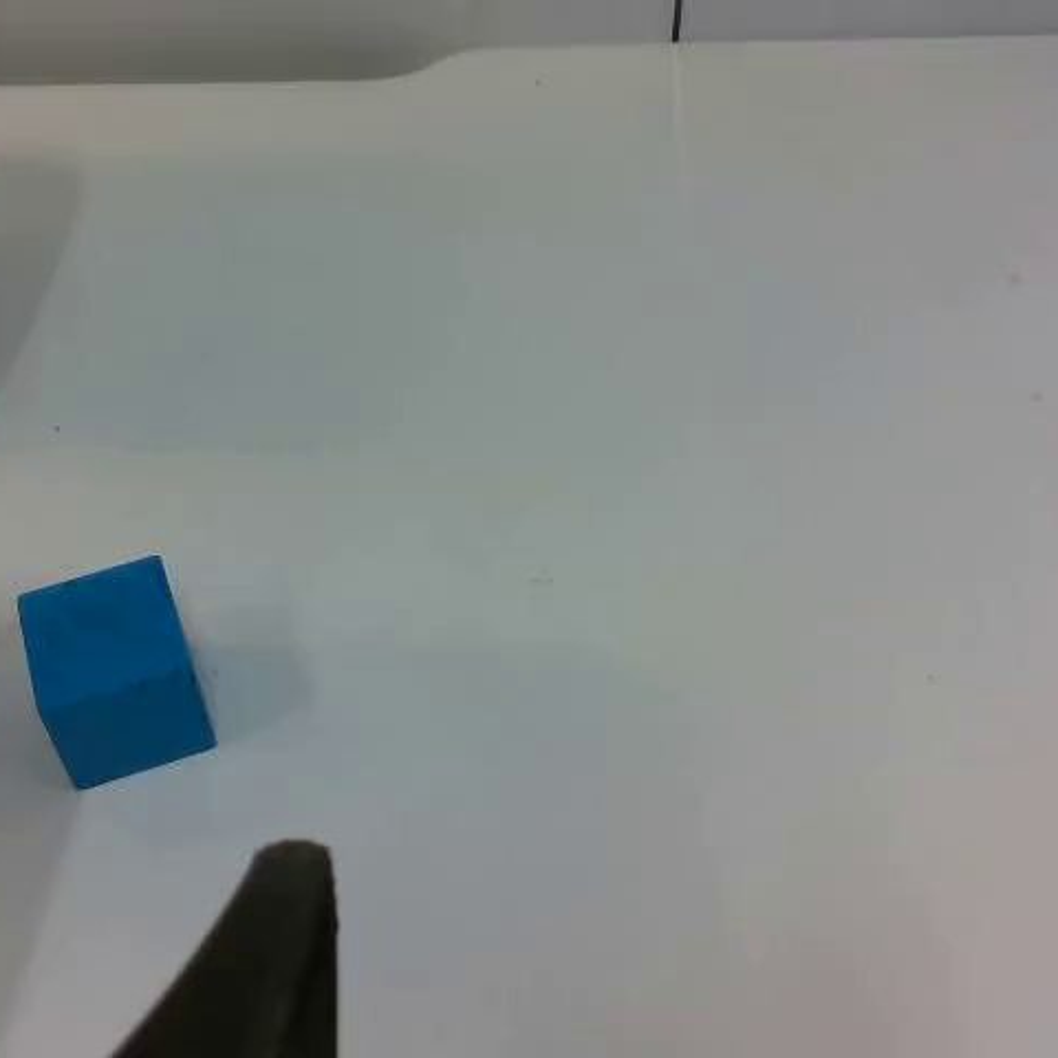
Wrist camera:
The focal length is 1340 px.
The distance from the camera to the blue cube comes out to 42 centimeters.
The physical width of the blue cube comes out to 5 centimeters.
